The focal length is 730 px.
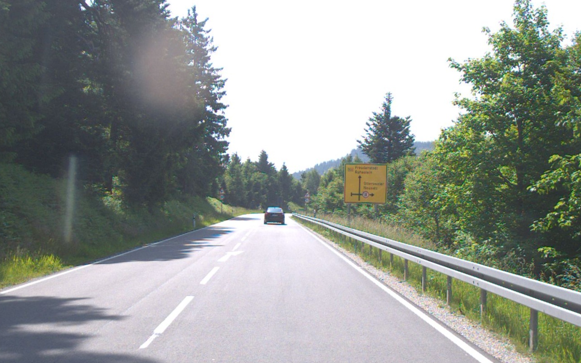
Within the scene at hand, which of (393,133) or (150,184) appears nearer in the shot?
(150,184)

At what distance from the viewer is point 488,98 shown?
2514cm

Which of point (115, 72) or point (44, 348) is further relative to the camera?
point (115, 72)

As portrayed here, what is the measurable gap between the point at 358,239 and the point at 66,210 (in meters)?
11.8

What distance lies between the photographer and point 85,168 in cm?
3594

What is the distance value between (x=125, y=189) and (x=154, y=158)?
299cm

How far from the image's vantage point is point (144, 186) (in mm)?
45588

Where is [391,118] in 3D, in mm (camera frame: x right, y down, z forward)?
(10019, -5882, 72727)

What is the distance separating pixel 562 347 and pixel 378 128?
65354mm

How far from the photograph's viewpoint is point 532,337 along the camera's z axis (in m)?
8.42

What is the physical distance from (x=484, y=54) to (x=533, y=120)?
4707 mm

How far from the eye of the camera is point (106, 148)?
1471 inches

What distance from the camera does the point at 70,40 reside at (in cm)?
3777

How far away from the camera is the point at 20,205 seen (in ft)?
75.6

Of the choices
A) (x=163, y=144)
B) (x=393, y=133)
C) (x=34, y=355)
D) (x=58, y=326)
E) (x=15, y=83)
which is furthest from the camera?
(x=393, y=133)

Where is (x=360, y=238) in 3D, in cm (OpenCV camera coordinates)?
(231, 181, 2423)

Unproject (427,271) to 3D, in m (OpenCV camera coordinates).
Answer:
(2.68, 1.66, 14.20)

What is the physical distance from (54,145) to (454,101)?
19.6 meters

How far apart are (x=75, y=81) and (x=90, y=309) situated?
92.9 feet

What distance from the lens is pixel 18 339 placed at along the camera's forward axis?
8.42 metres

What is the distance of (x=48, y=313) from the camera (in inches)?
407

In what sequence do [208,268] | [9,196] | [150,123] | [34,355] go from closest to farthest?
1. [34,355]
2. [208,268]
3. [9,196]
4. [150,123]

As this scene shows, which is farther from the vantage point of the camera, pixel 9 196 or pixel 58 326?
pixel 9 196
